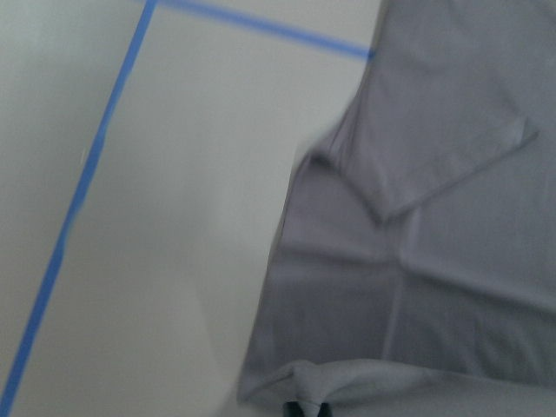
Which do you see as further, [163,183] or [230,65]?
[230,65]

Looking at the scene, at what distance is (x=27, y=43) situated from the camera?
1.182ft

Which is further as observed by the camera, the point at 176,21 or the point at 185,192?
the point at 176,21

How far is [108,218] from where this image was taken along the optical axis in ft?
1.095

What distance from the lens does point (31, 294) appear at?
12.49 inches

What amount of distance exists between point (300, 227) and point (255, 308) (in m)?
0.076

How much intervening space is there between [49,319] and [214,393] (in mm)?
141

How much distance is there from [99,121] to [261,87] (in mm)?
144

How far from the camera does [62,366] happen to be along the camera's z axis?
0.309m

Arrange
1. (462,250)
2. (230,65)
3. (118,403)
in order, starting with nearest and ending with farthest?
(118,403)
(462,250)
(230,65)

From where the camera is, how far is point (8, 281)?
31.8 cm

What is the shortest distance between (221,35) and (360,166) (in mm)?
176

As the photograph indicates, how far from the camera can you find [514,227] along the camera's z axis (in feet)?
1.138

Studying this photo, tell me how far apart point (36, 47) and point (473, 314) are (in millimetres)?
443

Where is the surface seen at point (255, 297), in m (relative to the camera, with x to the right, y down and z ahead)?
(-0.018, 0.070, 0.326)

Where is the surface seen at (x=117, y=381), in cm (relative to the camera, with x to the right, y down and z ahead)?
(-12.3, 13.1, 30.9)

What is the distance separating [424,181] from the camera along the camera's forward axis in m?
0.354

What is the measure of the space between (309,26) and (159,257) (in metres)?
0.252

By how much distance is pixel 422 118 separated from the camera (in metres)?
0.366

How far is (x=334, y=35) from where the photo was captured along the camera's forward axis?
1.247 ft

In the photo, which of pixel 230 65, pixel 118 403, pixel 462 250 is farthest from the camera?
pixel 230 65

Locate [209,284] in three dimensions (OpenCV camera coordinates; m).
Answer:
(-0.055, 0.060, 0.327)
